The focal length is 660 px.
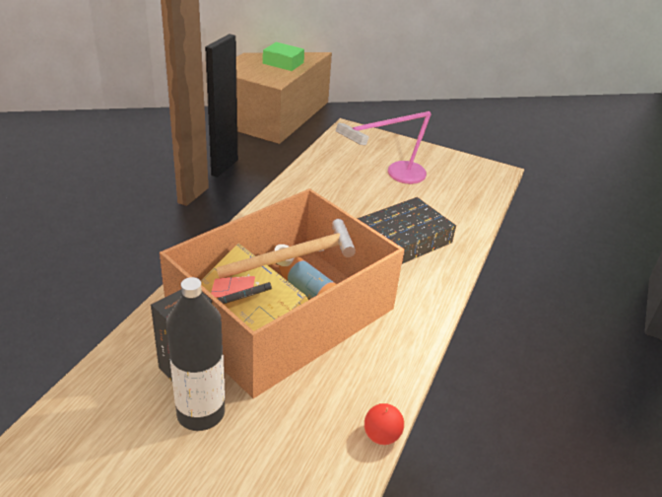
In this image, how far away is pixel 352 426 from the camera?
47.99 inches

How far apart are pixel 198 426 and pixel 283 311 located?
0.878 feet

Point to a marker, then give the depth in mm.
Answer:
(245,293), 1309 mm

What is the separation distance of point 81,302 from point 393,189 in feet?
4.86

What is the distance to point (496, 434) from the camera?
229.6 centimetres

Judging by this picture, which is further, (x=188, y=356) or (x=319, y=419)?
(x=319, y=419)

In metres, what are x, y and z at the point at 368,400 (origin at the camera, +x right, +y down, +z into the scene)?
(0.074, 0.295, 1.270)

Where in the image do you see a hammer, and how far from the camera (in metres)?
[294, 251], 1.368 metres

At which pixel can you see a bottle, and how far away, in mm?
(196,359), 1078 mm

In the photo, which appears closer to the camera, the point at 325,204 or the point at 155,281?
the point at 325,204

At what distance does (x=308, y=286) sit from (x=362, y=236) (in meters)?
0.16

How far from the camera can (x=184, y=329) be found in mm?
1047

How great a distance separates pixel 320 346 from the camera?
133.7cm

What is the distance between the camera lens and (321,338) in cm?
132.4

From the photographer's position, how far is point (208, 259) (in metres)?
1.42

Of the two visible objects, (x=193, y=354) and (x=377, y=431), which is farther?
(x=377, y=431)

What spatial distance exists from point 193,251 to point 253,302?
6.69 inches

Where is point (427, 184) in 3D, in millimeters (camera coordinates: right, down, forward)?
(284, -188, 1927)

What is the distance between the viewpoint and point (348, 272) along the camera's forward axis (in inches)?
61.02

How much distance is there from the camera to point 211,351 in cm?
108.4
